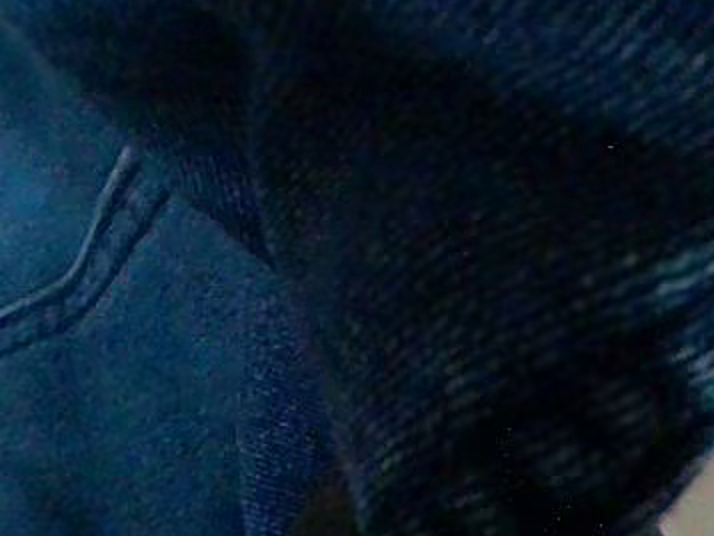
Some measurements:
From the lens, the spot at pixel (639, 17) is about 5.6 cm away.
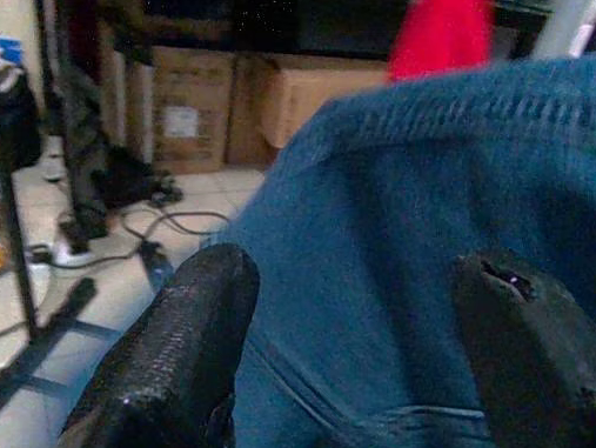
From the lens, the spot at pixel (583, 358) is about 6.1 cm away.
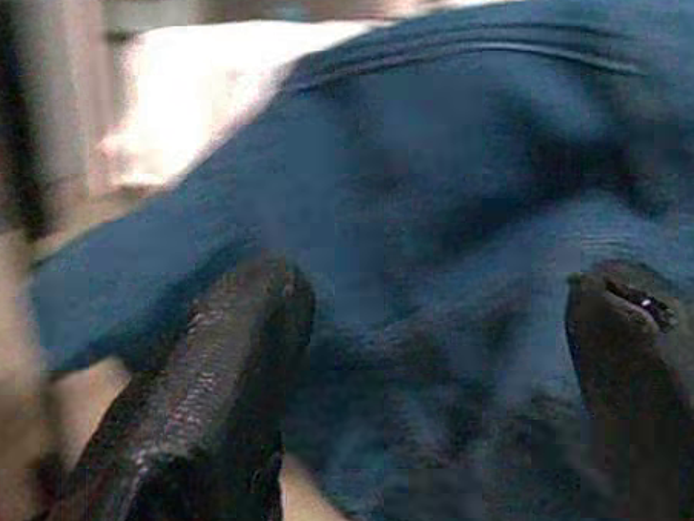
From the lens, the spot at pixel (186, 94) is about 63.5 cm away.
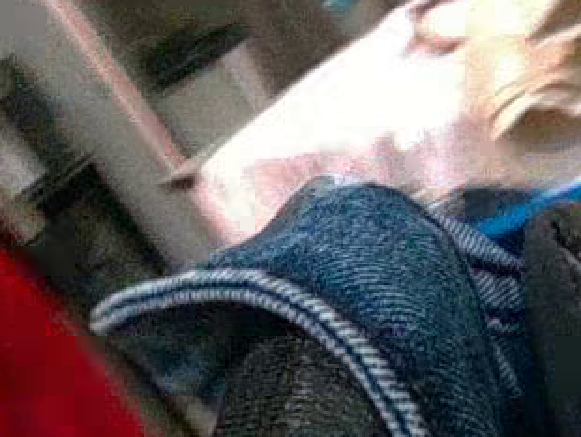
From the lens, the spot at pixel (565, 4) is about 30.6 cm away.
